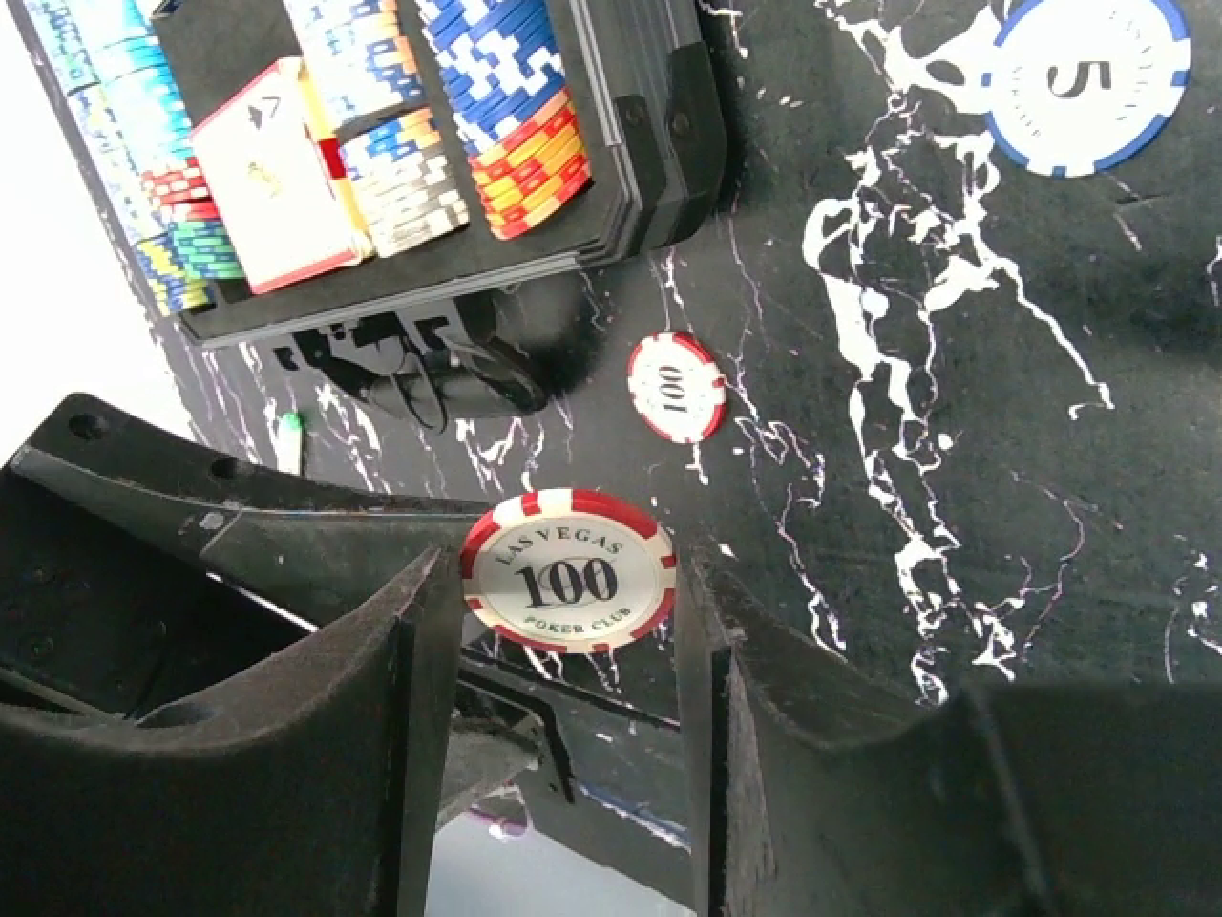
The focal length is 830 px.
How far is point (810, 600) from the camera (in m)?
0.289
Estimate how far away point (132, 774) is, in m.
0.045
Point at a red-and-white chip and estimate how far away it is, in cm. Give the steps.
Position in the image: (674, 377)
Edges: (676, 333), (676, 442)
Size in the image = 442 - 333 = 109 px
True size ≈ 4.0 cm
Depth = focal length * true size / size in the image = 830 * 4.0 / 109 = 30.5 cm
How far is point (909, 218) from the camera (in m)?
0.212
